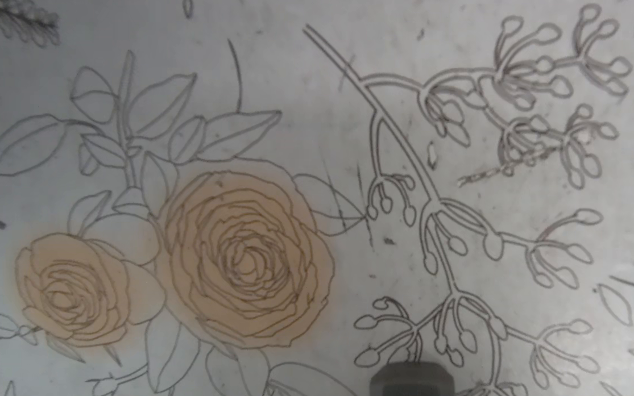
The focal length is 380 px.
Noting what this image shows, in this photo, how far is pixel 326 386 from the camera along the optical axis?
8.4 cm

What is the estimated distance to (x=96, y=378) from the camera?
0.328ft

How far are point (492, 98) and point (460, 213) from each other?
21 millimetres

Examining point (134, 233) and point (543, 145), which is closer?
point (543, 145)

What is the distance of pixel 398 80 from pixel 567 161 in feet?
0.11

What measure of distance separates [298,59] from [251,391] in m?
0.07

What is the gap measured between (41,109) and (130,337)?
0.152 feet

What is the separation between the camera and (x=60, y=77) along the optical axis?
89mm

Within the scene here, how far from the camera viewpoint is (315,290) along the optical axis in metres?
0.08

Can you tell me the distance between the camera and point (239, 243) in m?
0.09

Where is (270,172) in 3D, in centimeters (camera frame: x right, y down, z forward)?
(-0.8, -0.4, 8.1)

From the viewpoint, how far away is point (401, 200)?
7.5 centimetres

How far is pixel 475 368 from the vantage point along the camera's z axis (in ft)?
0.25

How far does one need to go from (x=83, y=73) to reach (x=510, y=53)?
7.9cm

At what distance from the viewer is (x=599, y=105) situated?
6.3cm

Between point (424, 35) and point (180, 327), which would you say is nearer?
point (424, 35)

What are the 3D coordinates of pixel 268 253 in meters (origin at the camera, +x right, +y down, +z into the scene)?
(-0.009, 0.011, 0.083)

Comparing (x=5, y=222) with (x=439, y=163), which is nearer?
(x=439, y=163)

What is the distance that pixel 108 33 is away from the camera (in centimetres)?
8.5

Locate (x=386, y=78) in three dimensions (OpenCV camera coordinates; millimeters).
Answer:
(13, -20, 72)
